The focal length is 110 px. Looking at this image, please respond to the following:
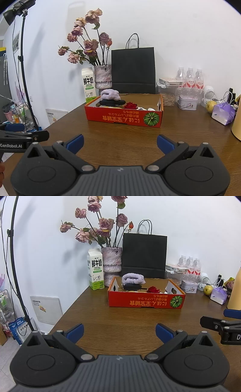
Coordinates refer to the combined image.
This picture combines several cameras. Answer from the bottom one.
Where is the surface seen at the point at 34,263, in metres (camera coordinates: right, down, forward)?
(-0.772, -0.296, 0.768)

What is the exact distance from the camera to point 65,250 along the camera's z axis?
711mm

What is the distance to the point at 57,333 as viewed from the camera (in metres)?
0.09

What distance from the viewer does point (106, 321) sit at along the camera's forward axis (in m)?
0.37

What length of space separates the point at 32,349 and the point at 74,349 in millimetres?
31

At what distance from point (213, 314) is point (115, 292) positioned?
472mm

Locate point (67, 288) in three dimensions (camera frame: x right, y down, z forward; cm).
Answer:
(-42.2, -6.6, 83.8)

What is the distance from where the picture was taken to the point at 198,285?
0.69 meters

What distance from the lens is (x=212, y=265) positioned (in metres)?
0.64

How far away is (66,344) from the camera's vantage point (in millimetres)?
71

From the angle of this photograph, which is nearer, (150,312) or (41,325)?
(150,312)

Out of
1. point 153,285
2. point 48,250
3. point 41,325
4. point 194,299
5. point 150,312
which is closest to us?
point 150,312

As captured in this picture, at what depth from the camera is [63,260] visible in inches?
29.39

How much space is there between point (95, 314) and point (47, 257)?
0.71m

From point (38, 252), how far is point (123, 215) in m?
0.77

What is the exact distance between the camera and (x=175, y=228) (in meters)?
0.58

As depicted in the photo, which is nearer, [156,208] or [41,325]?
[156,208]
